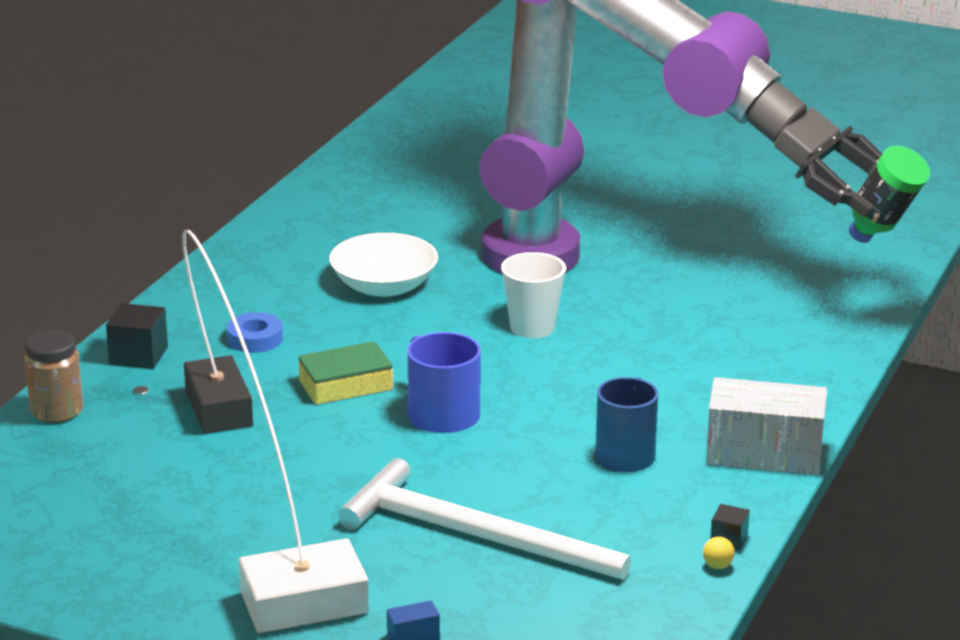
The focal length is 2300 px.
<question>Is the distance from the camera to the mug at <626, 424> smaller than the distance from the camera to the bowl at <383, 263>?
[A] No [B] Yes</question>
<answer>[B] Yes</answer>
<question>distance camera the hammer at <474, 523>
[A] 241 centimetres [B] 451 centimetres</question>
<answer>[A] 241 centimetres</answer>
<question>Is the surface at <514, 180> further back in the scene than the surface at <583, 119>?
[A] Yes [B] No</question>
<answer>[B] No</answer>
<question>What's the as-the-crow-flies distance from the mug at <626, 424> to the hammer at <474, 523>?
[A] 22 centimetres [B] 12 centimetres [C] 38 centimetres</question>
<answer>[A] 22 centimetres</answer>
